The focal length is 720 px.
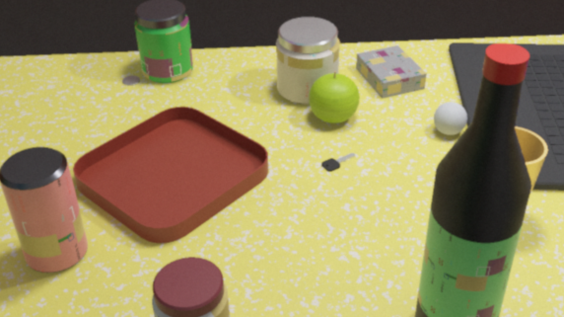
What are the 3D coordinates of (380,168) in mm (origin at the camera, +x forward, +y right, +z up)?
(884, 121, -12)

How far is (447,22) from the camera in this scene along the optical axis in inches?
112.54

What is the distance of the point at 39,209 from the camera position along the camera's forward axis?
699 mm

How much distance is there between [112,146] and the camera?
35.71 inches

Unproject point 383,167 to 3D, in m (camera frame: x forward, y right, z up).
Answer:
(0.885, 0.125, -0.011)

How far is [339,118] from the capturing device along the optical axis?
3.069 ft

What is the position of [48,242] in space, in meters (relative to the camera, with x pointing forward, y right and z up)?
(0.726, -0.235, -0.084)

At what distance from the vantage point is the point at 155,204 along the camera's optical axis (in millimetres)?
834

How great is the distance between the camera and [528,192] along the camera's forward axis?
1.838 ft

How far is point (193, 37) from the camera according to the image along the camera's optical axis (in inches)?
110.03

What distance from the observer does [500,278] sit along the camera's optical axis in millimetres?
604

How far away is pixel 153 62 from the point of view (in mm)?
1021
